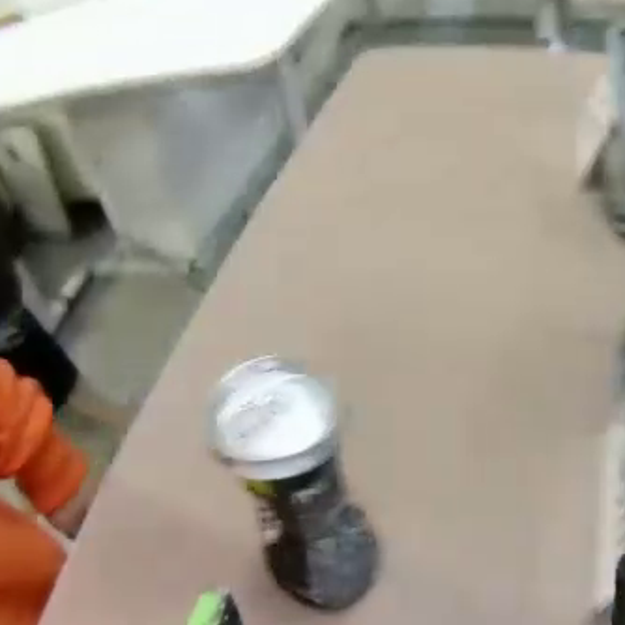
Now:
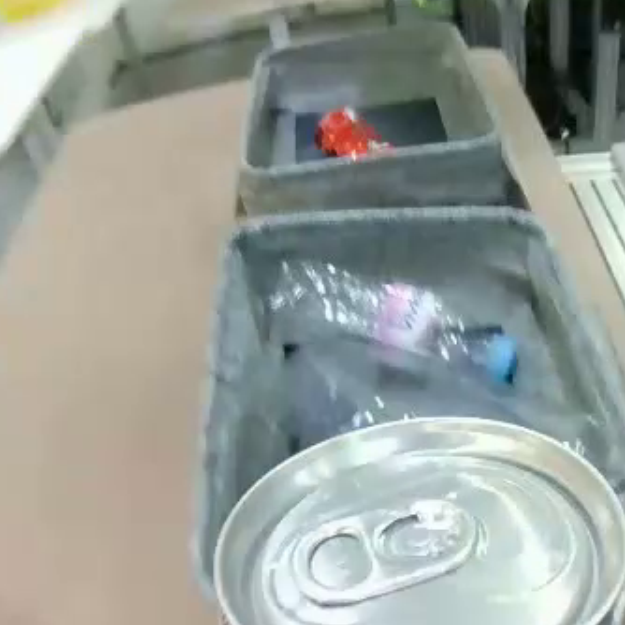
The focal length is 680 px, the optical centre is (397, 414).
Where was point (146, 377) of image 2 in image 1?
[481, 342]
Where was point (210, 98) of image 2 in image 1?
[527, 59]
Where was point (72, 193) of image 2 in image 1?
[369, 118]
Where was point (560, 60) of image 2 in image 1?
out of view
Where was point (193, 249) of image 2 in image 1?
[532, 211]
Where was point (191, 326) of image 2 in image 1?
[537, 297]
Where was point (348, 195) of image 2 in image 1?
out of view
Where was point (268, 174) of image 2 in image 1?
out of view
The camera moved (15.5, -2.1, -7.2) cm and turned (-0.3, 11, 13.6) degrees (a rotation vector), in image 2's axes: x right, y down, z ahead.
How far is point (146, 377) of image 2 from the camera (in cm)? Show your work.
Same point in image 1: (481, 342)
Lens distortion: too large to triangulate
Depth ≈ 51.3 cm
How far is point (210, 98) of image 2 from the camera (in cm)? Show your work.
Same point in image 1: (527, 59)
Lens distortion: too large to triangulate
Depth ≈ 79.9 cm
